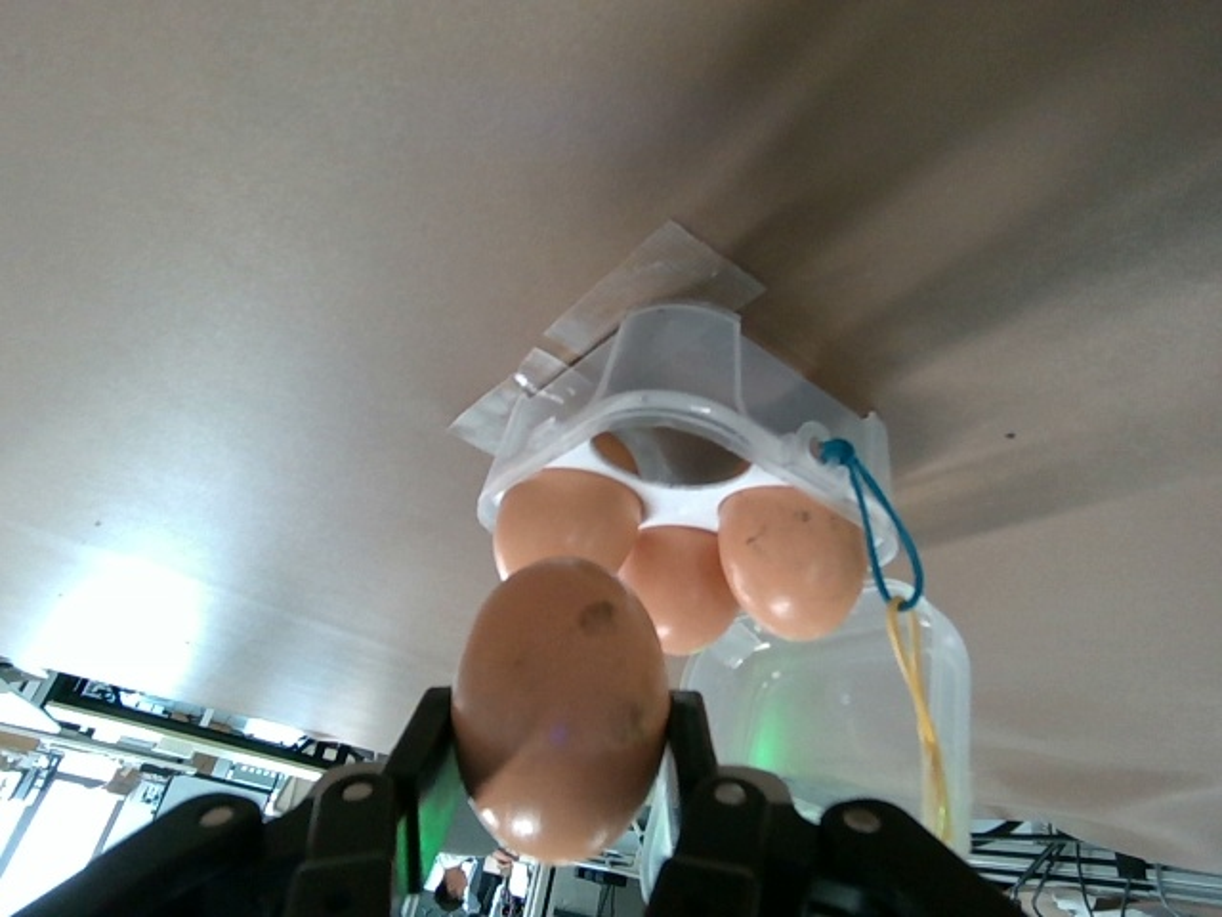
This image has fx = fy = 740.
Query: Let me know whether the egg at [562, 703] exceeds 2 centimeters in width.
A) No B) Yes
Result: B
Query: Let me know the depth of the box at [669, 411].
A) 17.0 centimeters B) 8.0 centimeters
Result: A
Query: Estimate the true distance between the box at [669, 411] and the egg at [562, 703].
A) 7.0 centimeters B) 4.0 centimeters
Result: A
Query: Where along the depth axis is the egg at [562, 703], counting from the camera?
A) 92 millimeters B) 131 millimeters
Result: B
